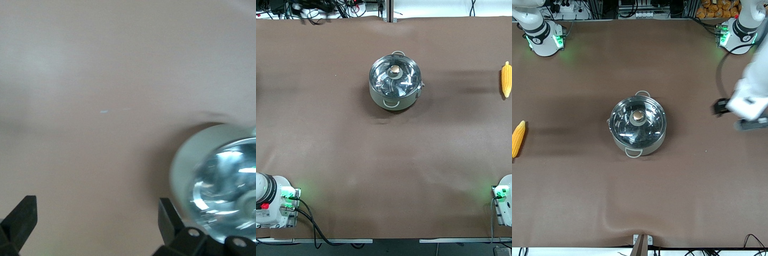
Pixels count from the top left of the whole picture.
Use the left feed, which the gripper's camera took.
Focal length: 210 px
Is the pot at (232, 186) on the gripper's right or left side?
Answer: right
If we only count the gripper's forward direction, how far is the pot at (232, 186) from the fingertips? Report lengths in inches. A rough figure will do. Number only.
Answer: 10
